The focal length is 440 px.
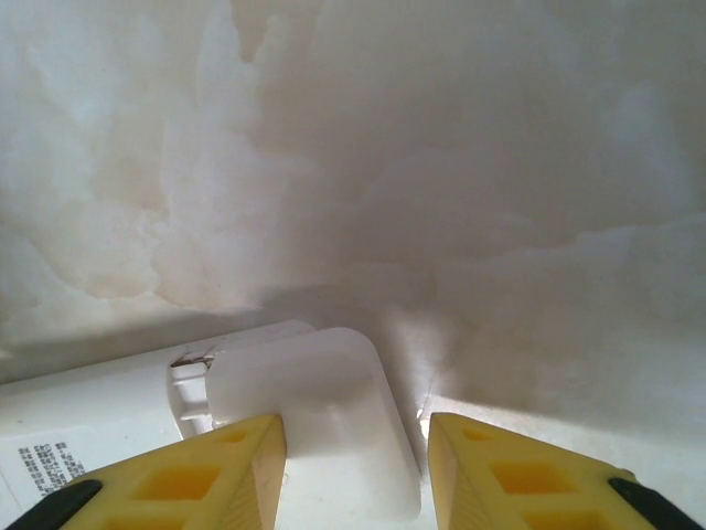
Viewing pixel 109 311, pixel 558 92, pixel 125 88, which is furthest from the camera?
pixel 109 311

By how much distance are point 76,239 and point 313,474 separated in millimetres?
89

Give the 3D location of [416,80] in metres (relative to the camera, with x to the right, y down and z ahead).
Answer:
(0.012, -0.037, 0.086)

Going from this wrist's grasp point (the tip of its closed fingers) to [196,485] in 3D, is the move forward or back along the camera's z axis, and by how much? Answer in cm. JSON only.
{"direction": "back", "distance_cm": 2.2}

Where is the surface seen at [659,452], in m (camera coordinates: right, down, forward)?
(0.066, 0.040, 0.093)

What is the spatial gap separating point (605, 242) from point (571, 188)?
0.013 m

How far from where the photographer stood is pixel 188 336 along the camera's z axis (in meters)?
0.118

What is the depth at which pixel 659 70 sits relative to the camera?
75 millimetres

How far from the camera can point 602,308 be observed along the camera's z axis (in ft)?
0.289

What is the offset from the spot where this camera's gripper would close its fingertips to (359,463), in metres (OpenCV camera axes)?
(0.001, 0.007, 0.002)

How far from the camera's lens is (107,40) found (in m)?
0.100

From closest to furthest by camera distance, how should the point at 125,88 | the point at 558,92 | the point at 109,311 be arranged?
the point at 558,92 → the point at 125,88 → the point at 109,311

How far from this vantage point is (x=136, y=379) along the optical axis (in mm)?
102

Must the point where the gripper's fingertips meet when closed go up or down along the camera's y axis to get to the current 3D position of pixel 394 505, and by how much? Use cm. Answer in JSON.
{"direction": "down", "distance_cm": 2.0}

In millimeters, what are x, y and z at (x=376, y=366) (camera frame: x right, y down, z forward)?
(5, 21, 93)

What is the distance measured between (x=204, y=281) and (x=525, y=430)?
86 millimetres

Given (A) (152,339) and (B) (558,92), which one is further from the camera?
(A) (152,339)

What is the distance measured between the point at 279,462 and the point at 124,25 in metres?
0.103

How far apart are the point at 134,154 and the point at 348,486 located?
3.73 inches

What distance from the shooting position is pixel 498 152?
0.085m

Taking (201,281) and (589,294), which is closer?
(589,294)

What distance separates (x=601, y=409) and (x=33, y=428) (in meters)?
0.137

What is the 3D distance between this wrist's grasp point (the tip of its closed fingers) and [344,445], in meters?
0.004

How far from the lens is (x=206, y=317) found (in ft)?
0.375

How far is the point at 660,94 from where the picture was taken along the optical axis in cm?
7.6

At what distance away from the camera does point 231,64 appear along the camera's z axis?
9.4 cm
